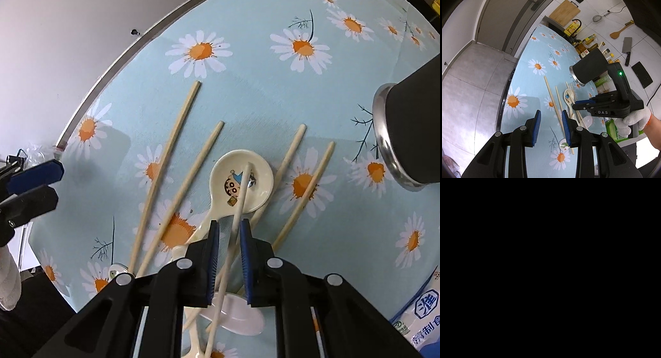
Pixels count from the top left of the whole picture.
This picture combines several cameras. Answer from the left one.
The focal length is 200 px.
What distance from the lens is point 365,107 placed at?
0.453 ft

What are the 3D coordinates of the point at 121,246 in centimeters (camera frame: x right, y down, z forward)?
(-8.5, 5.8, 14.8)

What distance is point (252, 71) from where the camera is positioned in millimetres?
148

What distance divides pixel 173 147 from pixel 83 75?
1339 millimetres

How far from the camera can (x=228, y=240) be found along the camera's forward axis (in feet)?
0.443

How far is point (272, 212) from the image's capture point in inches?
5.52

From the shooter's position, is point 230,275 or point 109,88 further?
point 109,88

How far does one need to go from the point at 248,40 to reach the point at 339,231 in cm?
19.0

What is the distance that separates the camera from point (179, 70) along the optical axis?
15.4 centimetres

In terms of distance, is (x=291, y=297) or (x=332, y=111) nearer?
(x=291, y=297)

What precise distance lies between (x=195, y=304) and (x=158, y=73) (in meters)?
0.178

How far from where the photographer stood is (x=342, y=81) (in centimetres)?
14.1

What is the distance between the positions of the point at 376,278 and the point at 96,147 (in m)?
0.296

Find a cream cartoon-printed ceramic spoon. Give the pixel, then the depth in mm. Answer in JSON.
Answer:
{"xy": [228, 183], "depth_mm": 138}

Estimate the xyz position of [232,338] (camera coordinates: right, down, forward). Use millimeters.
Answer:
(9, 145, 135)

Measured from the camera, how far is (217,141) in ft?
0.481

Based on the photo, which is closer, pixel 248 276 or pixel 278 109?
pixel 248 276

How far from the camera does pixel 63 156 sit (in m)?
0.160
